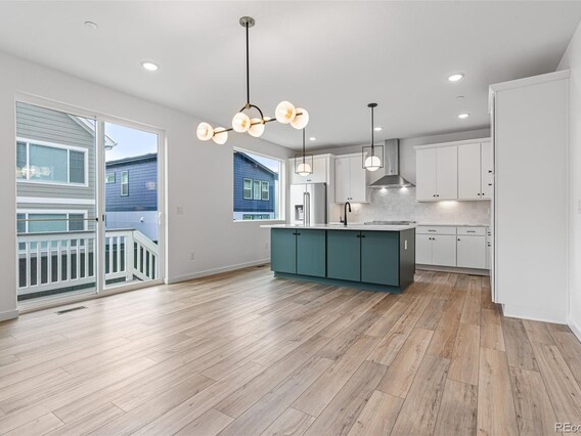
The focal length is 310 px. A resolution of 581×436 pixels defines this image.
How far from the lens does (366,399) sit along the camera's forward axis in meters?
1.74

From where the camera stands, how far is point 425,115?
199 inches

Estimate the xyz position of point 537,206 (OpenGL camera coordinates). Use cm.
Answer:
(244, 12, -299)

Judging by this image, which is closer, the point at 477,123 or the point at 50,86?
the point at 50,86

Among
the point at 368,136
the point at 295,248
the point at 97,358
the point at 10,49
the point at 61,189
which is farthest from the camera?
the point at 368,136

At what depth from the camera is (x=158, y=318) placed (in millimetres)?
3161

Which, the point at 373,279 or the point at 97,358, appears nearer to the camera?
the point at 97,358

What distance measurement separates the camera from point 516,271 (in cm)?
311

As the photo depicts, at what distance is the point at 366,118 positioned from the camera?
5240 millimetres

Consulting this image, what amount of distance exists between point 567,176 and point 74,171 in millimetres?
5414

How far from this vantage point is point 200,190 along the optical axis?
5.28m

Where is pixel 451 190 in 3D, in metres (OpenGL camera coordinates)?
(3.04, 0.51, -5.72)

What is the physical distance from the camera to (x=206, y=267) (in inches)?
212

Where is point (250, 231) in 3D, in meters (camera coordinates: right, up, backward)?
(-0.84, -0.29, -6.40)

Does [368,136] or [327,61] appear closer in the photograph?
[327,61]

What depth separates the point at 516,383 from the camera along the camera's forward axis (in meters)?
1.90

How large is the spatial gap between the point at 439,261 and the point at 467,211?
3.91ft

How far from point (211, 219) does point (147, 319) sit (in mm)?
2551

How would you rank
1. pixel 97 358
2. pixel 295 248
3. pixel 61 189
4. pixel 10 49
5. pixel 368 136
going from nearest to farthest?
pixel 97 358 → pixel 10 49 → pixel 61 189 → pixel 295 248 → pixel 368 136

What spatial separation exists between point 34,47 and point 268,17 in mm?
2415

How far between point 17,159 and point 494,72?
548 cm

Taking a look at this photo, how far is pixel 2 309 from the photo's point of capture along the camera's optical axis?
3144mm

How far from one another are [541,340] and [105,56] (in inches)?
194
